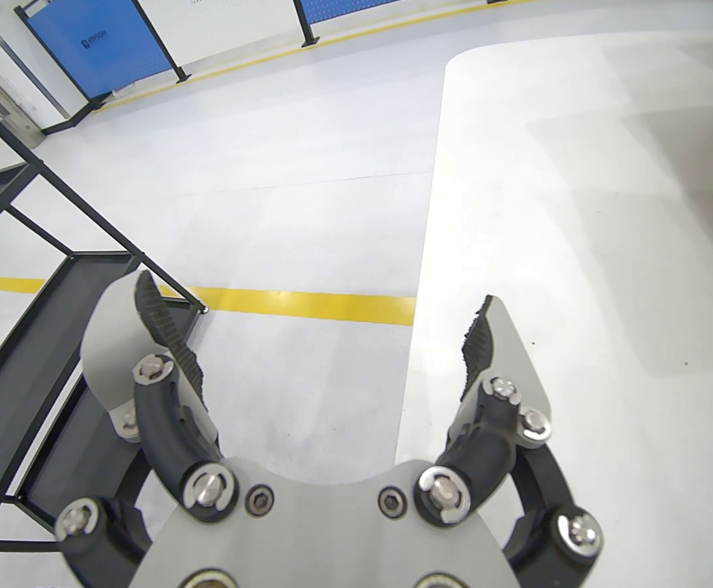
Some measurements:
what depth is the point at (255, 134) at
1.789 m.
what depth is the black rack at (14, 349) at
0.761 m.
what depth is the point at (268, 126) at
1.803 m.
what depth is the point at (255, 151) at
1.678 m.
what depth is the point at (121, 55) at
2.686 m.
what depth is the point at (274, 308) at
1.086 m.
